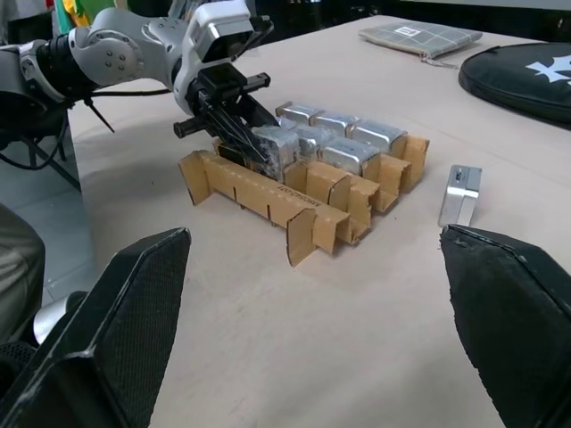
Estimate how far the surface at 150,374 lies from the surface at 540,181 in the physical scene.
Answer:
I get 35.5 cm.
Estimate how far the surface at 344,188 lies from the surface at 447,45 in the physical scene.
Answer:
I get 45.2 cm.
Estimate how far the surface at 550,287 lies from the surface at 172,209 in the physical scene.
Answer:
I get 32.5 cm.
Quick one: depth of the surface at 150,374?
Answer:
Somewhere near 7.1 cm.
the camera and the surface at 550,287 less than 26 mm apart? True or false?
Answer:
false
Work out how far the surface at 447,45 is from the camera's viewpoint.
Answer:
Depth: 57.8 cm.
